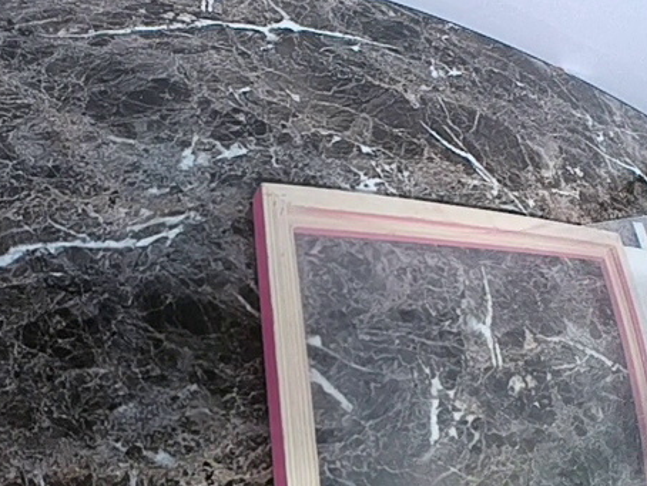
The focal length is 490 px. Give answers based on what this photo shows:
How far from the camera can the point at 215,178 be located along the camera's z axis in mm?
279

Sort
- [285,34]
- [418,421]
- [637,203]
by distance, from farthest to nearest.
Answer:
[637,203] → [285,34] → [418,421]

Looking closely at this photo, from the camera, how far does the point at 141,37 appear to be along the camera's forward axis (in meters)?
0.31

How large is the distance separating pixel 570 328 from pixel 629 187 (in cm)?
25.2

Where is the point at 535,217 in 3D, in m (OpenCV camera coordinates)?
(0.175, -0.023, 0.380)

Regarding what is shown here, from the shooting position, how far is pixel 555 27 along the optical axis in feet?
1.70

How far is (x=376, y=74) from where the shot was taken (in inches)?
15.06

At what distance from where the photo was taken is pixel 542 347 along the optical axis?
320 millimetres

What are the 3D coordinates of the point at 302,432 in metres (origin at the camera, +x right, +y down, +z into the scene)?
(-0.009, 0.089, 0.219)

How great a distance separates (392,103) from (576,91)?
31.7 cm

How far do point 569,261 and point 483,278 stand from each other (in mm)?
108

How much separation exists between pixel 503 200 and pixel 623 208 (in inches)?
7.72

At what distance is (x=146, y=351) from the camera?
0.22 meters

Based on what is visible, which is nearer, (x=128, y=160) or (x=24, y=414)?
(x=24, y=414)

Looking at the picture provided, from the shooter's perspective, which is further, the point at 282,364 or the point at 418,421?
the point at 418,421

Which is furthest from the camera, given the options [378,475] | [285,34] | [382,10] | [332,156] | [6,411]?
[382,10]

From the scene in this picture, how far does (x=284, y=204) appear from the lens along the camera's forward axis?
26.3 centimetres

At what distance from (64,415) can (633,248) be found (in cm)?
48.7

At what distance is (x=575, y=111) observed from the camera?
506 millimetres

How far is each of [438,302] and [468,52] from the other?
29.3 centimetres

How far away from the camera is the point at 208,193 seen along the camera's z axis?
27.2 cm

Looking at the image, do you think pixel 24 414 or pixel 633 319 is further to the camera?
pixel 633 319

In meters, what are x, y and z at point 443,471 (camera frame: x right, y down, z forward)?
(0.071, 0.126, 0.249)
